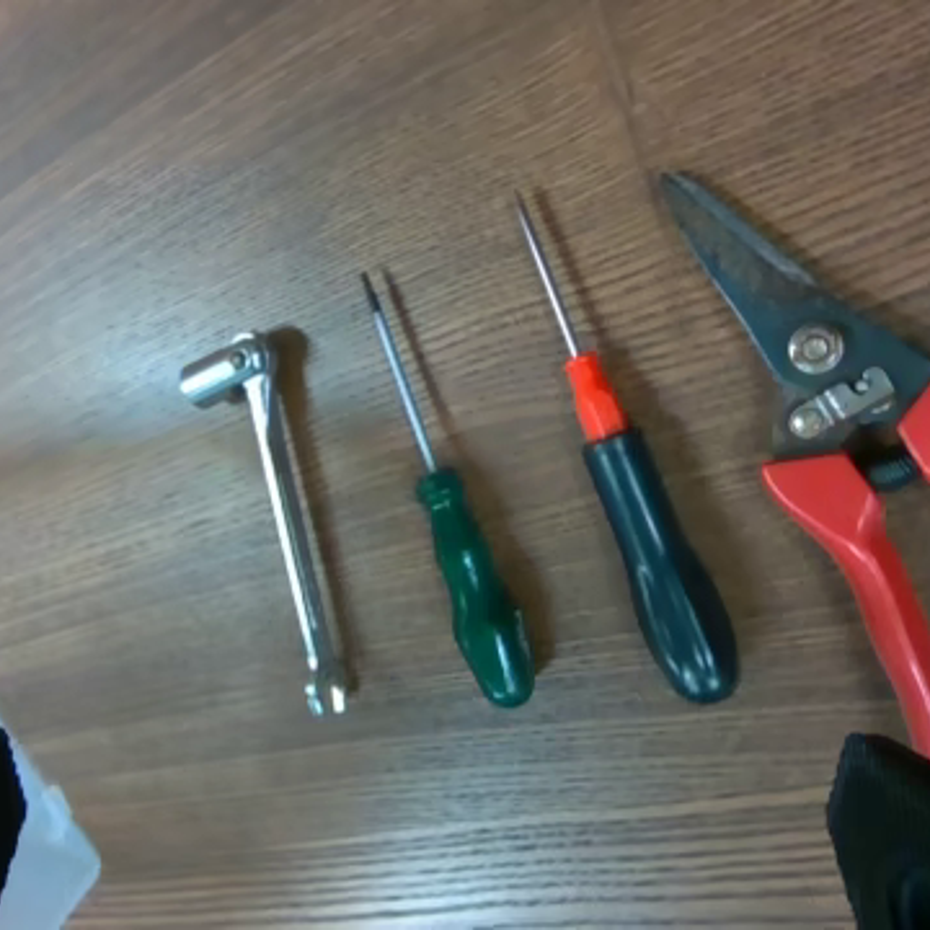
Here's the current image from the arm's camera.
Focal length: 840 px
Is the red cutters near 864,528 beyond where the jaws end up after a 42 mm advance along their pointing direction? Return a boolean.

true

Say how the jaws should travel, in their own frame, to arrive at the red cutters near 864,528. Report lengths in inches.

right by 4.1 / down by 1.0 / forward by 4.1

